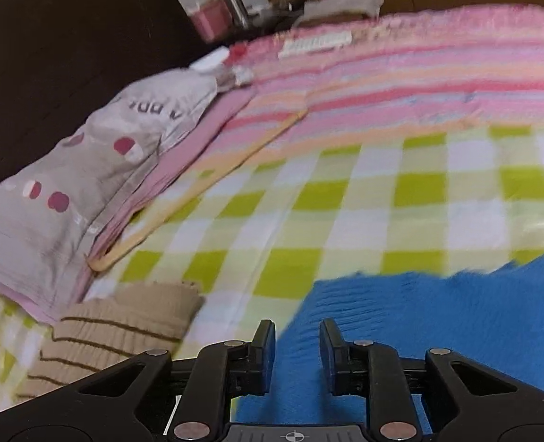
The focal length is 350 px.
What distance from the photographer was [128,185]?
0.574 metres

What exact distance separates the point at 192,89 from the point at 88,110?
1.302ft

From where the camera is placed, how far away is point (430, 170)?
363 millimetres

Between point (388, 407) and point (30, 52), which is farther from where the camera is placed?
point (30, 52)

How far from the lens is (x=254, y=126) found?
2.189ft

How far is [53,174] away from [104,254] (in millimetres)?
170

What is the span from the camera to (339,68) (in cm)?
72.4

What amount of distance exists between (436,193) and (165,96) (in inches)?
22.98

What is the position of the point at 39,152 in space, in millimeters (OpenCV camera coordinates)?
(-600, -184, 754)

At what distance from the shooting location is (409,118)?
0.467 m

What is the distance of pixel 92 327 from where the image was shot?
342 mm

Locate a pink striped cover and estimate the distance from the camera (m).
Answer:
(460, 72), 0.515 m

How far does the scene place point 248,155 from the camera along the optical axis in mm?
585

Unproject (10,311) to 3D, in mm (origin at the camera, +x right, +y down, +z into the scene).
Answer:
(-500, 160, 516)

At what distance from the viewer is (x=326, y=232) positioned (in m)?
0.355

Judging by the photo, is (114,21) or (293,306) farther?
(114,21)

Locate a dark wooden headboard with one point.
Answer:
(12, 81)

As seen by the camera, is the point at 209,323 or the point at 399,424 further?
the point at 209,323

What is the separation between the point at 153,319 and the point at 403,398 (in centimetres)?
29.6
